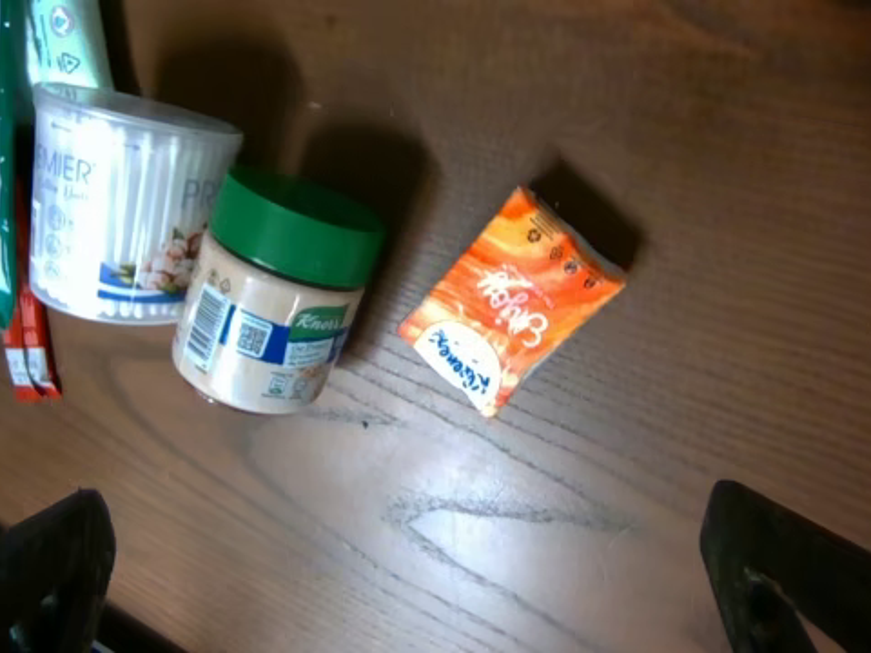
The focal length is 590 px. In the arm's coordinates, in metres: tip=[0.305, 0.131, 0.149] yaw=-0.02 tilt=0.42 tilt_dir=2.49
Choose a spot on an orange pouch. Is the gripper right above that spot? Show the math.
Orange pouch: at (528, 282)
Going straight down, the gripper lands at: (518, 361)
Gap right in the image ≈ 0.002 m
Gap up in the image ≈ 0.029 m
Image right, in the arm's axes = (cos(yaw), sin(yaw)) = (cos(-0.02), sin(-0.02)) = (1.000, -0.020)
Image up, in the arm's axes = (-sin(yaw), cos(yaw)) = (0.020, 1.000)
Move = gap right × image right + gap up × image up = 0.002 × (1.000, -0.020) + 0.029 × (0.020, 1.000) = (0.003, 0.029) m
Goal = tip + move = (0.305, 0.131) + (0.003, 0.029) = (0.308, 0.160) m
Length of the move = √(0.003² + 0.029²) = 0.029 m
Lined up (within 0.02 m)? 0.029 ≥ 0.02, so no
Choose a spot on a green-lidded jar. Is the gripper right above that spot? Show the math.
Green-lidded jar: at (289, 247)
Going straight down, the gripper lands at: (518, 361)
Gap right in the image ≈ -0.076 m
Gap up in the image ≈ 0.040 m
Image right, in the arm's axes = (cos(yaw), sin(yaw)) = (cos(-0.02), sin(-0.02)) = (1.000, -0.020)
Image up, in the arm's axes = (-sin(yaw), cos(yaw)) = (0.020, 1.000)
Move = gap right × image right + gap up × image up = -0.076 × (1.000, -0.020) + 0.040 × (0.020, 1.000) = (-0.075, 0.042) m
Goal = tip + move = (0.305, 0.131) + (-0.075, 0.042) = (0.230, 0.173) m
Length of the move = √((-0.075)² + 0.042²) = 0.086 m
Lined up (within 0.02 m)? 0.086 ≥ 0.02, so no
